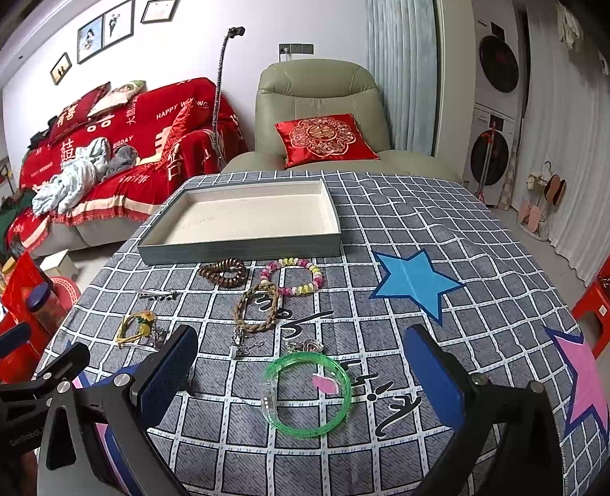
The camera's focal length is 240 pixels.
What distance is point (470, 160) from the camera at?
=> 57.0 inches from the camera.
am i right that point (411, 160) is further from camera than point (360, 199)
Reply YES or NO.
=> YES
Along the viewing direction, how far away is point (358, 304)?
=> The depth is 10.0 inches.
how far away is point (355, 159) from the camera in this shot
=> Close to 39.1 inches.
between point (121, 288) and point (427, 351) which is further from camera
=> Point (121, 288) is the farther one.
how far between point (470, 160) and point (427, 351)
=> Around 76.9 inches, point to point.
